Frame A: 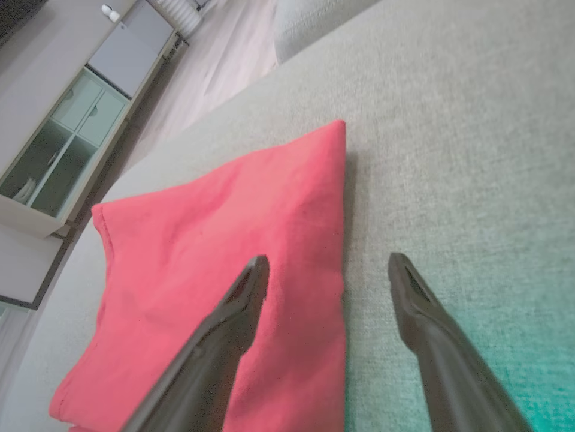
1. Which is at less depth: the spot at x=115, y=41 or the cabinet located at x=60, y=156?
The closer one is the cabinet located at x=60, y=156.
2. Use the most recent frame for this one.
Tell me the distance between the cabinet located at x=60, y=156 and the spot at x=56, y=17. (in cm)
Around 120.8 cm, point to point.
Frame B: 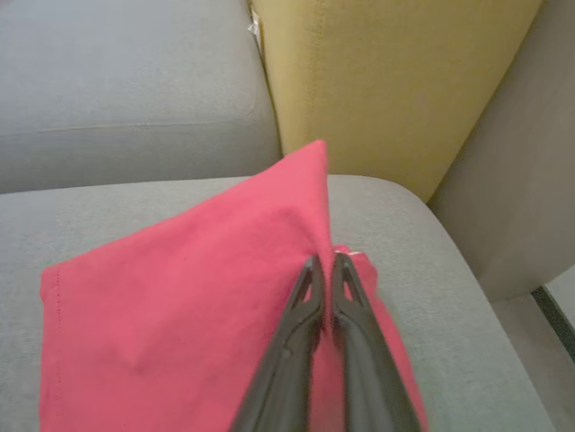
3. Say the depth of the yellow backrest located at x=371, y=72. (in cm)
Roughly 35.9 cm.
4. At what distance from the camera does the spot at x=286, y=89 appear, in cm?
Somewhere near 43.5 cm.
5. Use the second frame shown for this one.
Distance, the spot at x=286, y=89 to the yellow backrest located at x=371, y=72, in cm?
Estimated: 12.7 cm.
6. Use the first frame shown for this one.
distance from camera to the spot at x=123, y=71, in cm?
It's about 229.6 cm away.
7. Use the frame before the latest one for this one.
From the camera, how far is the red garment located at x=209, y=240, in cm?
I'd estimate 15.0 cm.
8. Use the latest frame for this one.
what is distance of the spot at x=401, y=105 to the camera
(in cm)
Somewhere near 39.4 cm.
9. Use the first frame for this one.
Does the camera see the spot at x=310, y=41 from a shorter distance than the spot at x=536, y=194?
no
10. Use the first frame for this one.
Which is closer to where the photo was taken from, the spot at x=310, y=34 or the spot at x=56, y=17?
The spot at x=310, y=34, by the look of it.
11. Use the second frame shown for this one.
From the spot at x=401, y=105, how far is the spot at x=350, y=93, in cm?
About 7.6 cm apart.
